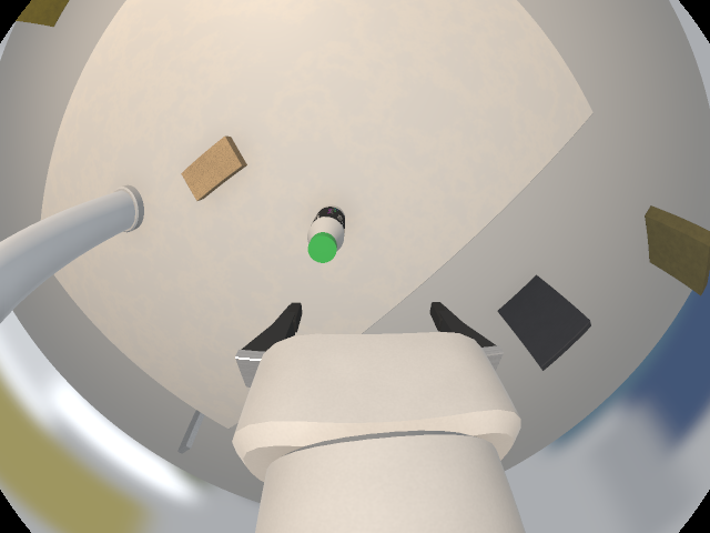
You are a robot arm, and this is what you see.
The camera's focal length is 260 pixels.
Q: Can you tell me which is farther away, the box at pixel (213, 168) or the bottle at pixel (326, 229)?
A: The box.
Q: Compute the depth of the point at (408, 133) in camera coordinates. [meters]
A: 0.340 meters.
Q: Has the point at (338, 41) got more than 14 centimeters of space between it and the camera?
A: Yes.
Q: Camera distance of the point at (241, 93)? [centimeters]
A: 30.5 centimeters.
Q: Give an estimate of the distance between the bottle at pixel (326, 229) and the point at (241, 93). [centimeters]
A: 26.0 centimeters.
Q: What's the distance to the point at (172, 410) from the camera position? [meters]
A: 1.749 meters.
